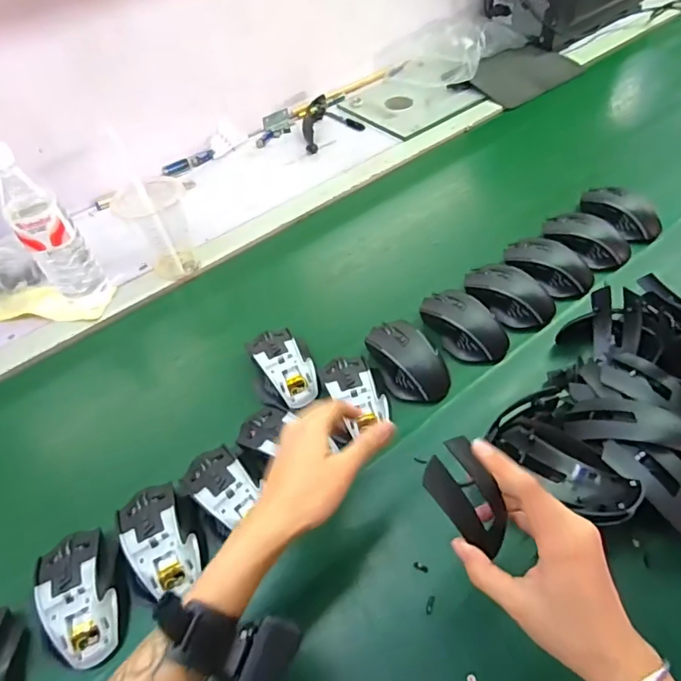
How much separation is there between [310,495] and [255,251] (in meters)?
0.432

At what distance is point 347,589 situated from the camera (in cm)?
44.9

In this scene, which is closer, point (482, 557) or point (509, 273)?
point (482, 557)

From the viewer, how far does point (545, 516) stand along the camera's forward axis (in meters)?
0.316

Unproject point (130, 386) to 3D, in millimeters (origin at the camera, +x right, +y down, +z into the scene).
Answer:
(-321, 70, 768)

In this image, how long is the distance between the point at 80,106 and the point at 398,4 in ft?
2.198

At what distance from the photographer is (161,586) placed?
0.452m

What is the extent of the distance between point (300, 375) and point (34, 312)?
41.4cm

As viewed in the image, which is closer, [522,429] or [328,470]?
[328,470]

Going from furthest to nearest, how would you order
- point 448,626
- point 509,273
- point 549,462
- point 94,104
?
point 94,104 → point 509,273 → point 549,462 → point 448,626

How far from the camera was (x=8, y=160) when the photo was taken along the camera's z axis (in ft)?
1.876

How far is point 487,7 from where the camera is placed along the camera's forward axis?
110.9 cm

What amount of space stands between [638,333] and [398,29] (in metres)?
0.873

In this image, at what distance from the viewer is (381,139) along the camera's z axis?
0.926 meters

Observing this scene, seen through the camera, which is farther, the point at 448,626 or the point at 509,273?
the point at 509,273

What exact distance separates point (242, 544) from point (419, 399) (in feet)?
0.891

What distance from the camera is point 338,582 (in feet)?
1.482

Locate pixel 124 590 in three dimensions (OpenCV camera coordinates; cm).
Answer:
(-19.9, 23.0, 46.2)

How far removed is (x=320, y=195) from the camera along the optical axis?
0.805 meters

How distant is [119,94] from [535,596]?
0.898m

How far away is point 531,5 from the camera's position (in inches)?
41.19

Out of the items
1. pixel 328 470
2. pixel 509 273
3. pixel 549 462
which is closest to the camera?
pixel 328 470

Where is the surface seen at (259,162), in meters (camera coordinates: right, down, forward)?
(-0.150, -0.331, 0.935)
